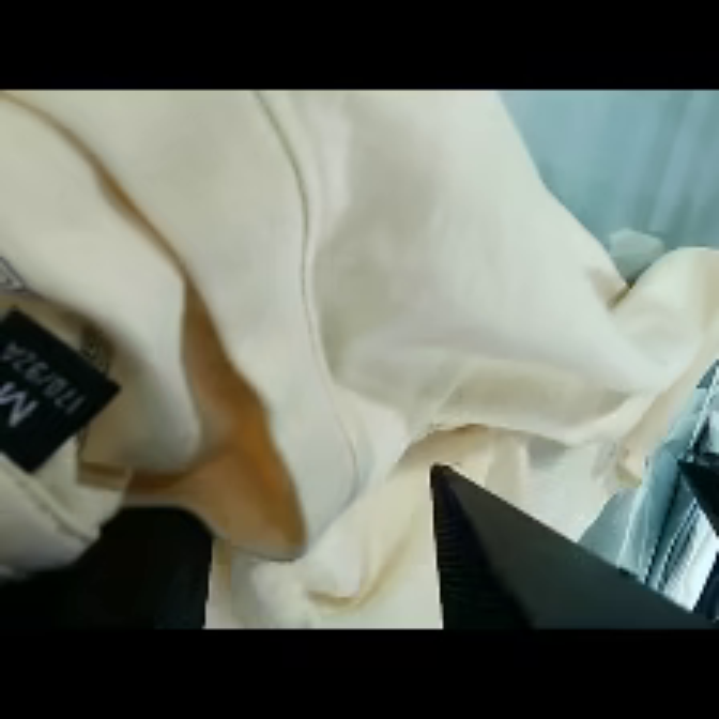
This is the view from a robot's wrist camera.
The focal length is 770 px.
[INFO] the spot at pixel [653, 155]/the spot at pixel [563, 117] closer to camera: The spot at pixel [563, 117].
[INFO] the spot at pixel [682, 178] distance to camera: 17.9 inches.
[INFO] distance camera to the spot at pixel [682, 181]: 18.0 inches.
